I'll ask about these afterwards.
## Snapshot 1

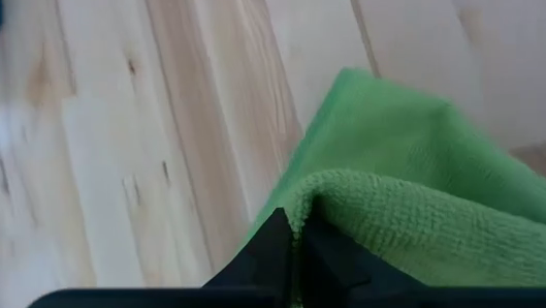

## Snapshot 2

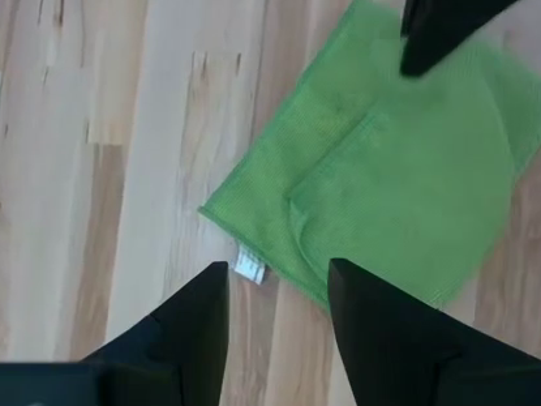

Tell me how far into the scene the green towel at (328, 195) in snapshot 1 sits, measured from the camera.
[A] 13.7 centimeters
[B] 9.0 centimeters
B
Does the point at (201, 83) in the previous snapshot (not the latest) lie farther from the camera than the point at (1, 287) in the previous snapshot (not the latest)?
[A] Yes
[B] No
B
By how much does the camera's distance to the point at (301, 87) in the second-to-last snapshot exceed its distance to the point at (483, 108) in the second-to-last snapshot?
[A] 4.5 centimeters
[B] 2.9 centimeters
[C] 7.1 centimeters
B
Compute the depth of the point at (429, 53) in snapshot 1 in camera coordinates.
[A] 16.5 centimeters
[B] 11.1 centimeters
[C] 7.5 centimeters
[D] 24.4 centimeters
A
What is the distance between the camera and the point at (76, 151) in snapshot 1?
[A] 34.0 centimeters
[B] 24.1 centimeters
B
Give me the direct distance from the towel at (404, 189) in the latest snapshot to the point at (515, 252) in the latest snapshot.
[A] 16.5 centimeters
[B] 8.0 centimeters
B
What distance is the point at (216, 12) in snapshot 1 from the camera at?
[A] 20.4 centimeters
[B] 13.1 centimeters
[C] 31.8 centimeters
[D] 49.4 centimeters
A
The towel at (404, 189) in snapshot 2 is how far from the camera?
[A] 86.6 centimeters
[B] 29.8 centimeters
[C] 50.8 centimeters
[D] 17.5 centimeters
B
